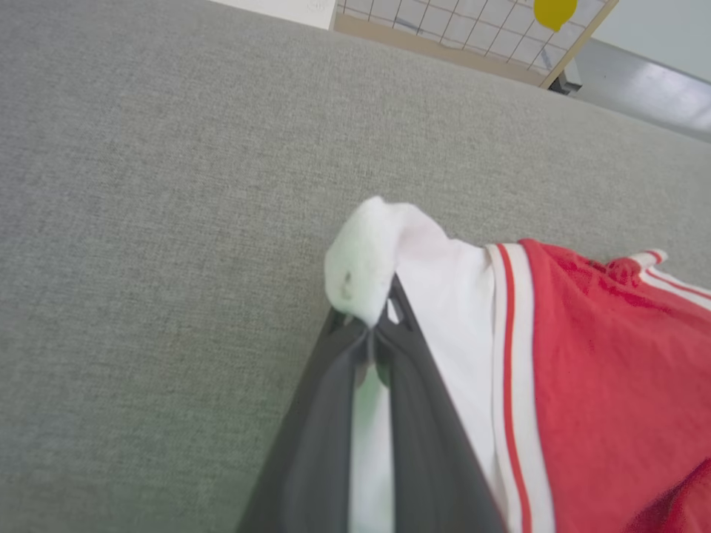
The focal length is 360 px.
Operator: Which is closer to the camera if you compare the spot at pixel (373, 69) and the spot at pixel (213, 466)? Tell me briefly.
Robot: The spot at pixel (213, 466) sits closer.
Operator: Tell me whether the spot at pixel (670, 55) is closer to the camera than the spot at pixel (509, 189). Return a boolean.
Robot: false
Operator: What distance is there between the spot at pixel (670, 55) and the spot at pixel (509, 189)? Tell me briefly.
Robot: 1047 millimetres
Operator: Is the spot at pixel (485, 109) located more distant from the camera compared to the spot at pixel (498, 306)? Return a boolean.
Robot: true
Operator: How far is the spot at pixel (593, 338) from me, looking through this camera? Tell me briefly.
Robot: About 160 millimetres from the camera.
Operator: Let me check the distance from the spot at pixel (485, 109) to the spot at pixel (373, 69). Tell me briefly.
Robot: 74 millimetres or so.
